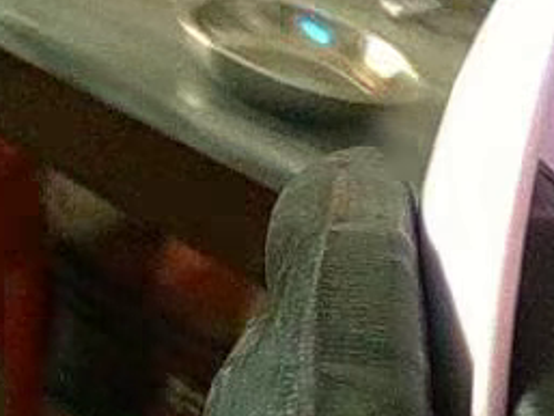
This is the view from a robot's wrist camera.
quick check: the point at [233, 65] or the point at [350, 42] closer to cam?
The point at [233, 65]
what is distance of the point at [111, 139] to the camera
45.0 centimeters
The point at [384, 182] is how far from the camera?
8.0 centimeters
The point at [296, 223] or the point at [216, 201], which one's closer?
The point at [296, 223]
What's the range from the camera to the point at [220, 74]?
44.5 centimeters
